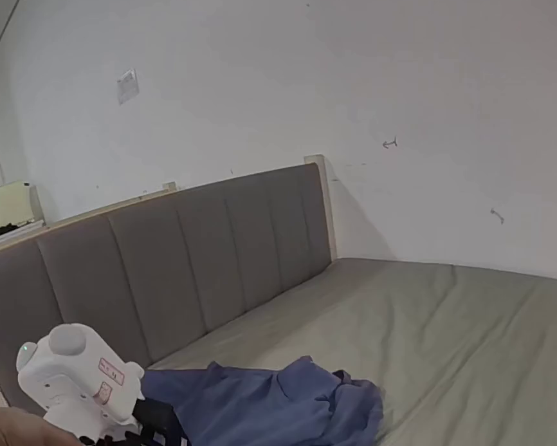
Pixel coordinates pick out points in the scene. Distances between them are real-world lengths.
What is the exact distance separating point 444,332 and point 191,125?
1424 millimetres

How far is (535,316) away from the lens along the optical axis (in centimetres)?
68.7

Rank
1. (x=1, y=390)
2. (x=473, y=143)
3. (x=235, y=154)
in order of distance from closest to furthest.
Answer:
1. (x=1, y=390)
2. (x=473, y=143)
3. (x=235, y=154)

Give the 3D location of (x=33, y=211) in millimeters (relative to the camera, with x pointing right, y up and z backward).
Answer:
(-2535, 274, -3319)

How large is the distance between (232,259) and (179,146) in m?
1.042

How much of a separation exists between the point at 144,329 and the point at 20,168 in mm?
3931

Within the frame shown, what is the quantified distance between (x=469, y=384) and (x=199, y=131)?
1.503 m

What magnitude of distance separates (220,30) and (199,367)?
4.466ft

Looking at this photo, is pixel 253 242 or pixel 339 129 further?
pixel 339 129

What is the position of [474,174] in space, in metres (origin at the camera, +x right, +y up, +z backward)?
(0.580, 0.176, -1.015)

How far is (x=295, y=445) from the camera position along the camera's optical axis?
0.396 m

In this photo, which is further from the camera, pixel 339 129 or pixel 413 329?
pixel 339 129

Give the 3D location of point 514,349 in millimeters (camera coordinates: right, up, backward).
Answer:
(455, -203, -578)

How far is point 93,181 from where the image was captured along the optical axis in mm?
2439

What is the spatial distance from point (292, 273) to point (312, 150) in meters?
0.483

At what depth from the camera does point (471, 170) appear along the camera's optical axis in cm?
102.0

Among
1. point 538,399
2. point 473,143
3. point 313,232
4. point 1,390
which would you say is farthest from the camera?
point 313,232

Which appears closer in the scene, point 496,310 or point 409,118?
point 496,310

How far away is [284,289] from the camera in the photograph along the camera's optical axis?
1.096 m

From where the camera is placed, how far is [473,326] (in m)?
0.688

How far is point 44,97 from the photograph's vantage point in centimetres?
268.4

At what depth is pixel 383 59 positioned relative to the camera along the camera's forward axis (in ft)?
3.617

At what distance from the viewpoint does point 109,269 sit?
2.211ft
